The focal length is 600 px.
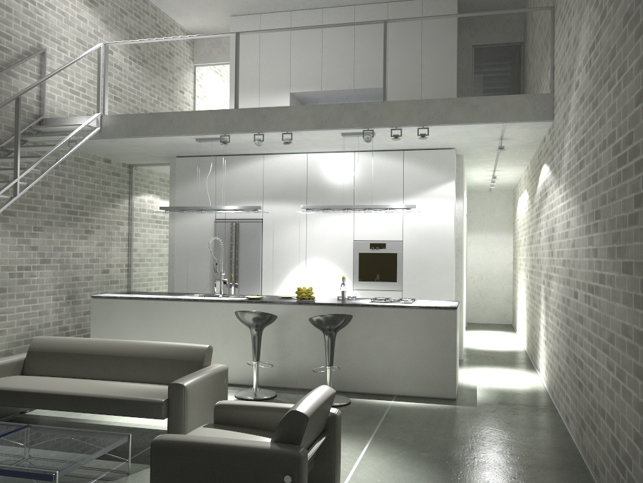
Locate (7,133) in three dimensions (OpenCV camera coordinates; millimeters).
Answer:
(-3920, -1348, 7545)

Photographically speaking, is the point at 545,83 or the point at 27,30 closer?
the point at 545,83

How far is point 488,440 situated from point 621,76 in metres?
3.00

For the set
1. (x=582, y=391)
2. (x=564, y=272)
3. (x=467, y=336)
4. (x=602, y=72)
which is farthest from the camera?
(x=467, y=336)

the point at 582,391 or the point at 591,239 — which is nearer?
the point at 591,239

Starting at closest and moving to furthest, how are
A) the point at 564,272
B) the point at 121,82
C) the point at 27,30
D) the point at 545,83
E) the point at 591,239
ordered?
the point at 591,239
the point at 564,272
the point at 545,83
the point at 27,30
the point at 121,82

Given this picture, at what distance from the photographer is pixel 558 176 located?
608 cm

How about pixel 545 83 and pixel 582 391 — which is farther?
pixel 545 83

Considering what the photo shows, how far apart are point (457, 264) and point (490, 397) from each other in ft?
8.90

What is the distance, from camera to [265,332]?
6839 millimetres

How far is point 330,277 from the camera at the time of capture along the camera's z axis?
8.62 metres

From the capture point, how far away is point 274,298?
24.0 ft

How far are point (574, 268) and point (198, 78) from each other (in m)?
9.51

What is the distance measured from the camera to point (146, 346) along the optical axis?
5.37 metres

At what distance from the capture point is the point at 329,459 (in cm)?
373

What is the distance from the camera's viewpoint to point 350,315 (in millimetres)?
6072

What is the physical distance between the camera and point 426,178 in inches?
327

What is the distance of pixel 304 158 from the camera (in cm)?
876

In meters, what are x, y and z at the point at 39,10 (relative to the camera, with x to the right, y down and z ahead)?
(-3.77, -3.08, 8.09)

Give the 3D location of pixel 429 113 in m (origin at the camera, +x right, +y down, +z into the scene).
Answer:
(1.23, -1.45, 6.83)

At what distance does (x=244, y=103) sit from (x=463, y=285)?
523 centimetres

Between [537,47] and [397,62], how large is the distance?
2854mm

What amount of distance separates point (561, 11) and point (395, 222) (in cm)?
343
